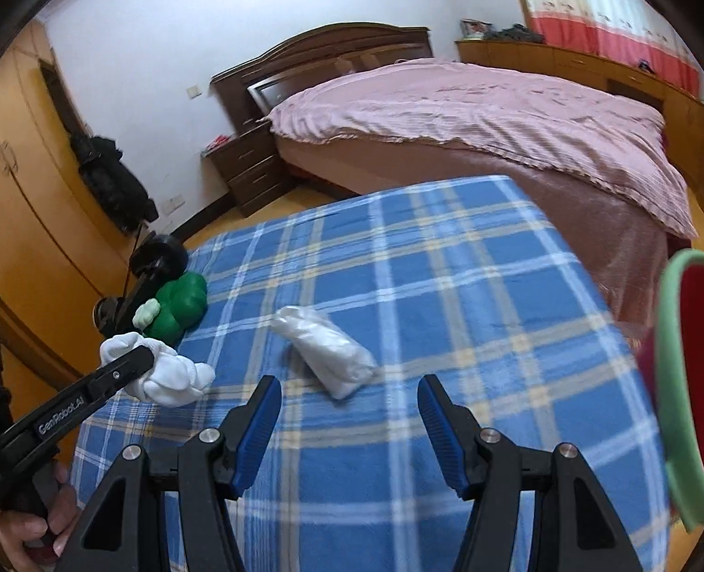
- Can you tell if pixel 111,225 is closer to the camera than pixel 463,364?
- No
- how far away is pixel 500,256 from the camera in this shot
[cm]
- Approx. 21.2 cm
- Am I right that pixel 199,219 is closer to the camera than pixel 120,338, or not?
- No
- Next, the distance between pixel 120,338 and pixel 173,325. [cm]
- Approx. 9.4 cm
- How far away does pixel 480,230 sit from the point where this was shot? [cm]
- Approx. 23.9 cm
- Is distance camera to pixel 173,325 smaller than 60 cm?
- Yes
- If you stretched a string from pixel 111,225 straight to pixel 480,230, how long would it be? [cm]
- Approx. 157.5 cm
